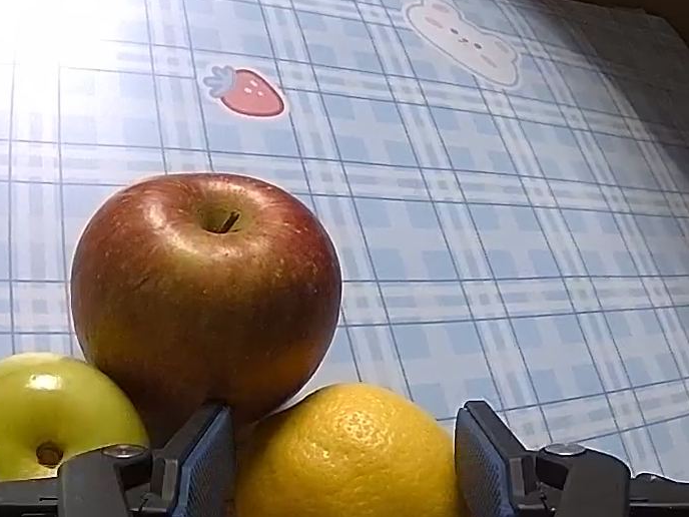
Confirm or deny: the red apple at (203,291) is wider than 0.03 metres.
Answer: yes
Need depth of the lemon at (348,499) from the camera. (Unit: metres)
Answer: Approximately 0.143 metres.
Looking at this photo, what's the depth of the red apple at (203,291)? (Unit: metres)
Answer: The camera is 0.157 metres from the red apple at (203,291).
